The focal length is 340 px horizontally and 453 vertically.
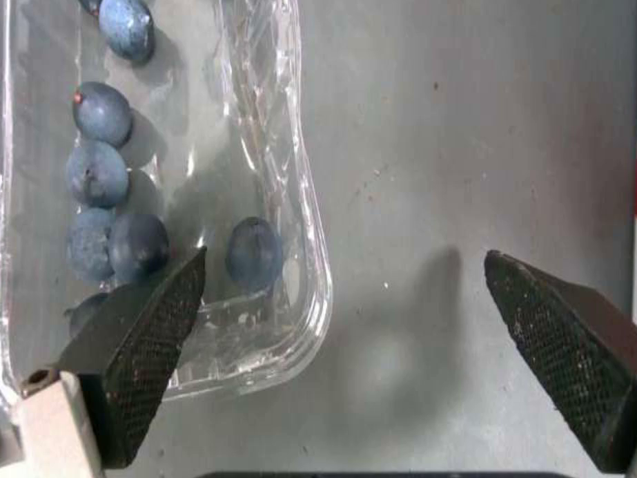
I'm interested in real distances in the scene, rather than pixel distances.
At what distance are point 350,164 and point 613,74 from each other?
0.428ft

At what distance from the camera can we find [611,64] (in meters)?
0.16

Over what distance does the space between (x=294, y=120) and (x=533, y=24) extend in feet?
0.40

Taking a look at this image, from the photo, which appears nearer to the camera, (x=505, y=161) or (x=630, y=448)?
(x=630, y=448)

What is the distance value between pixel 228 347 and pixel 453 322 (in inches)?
3.55

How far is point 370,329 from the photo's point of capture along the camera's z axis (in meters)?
0.13

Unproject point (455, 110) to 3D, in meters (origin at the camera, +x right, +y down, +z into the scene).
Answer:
(0.062, -0.044, 0.152)

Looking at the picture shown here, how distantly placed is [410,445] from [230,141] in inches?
4.62

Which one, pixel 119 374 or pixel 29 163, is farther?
pixel 29 163

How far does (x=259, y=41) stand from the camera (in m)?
0.15

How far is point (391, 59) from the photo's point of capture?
0.15 m

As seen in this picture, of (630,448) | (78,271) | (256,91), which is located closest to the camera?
(630,448)

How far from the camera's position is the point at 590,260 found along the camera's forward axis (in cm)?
14.2

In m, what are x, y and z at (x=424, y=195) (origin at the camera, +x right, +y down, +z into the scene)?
(0.046, -0.014, 0.144)

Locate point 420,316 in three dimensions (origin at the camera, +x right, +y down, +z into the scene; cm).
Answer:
(4.1, 2.3, 13.5)

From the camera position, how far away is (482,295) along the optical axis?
13.8cm

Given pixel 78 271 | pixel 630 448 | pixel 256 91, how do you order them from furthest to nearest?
pixel 256 91, pixel 78 271, pixel 630 448

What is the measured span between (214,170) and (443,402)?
0.12 m

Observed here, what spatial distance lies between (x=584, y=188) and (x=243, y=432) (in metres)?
0.16

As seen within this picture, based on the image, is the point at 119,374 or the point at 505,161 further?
the point at 505,161

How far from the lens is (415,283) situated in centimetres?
13.7

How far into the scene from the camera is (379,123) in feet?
0.49

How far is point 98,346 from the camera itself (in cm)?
7.5
